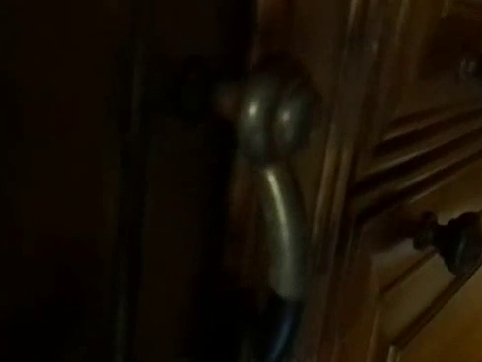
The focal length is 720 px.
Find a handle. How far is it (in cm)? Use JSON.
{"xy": [458, 239], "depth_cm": 31.8}
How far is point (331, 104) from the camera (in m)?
0.205
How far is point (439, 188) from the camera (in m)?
0.341
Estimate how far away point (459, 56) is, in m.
0.306
